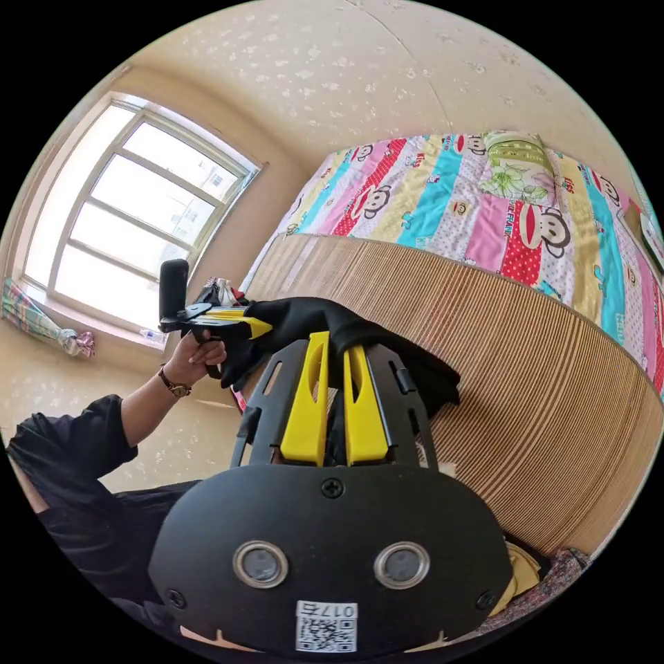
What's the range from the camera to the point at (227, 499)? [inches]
Roughly 1.5 inches from the viewpoint.
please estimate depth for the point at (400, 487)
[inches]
Looks like 1.7 inches.
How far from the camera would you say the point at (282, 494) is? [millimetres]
Looks like 42 millimetres.
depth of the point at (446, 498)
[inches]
Somewhere near 1.5 inches.
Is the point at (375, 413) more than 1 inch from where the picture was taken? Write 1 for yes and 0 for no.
1
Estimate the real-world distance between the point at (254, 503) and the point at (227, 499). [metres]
My estimate is 0.008 metres.
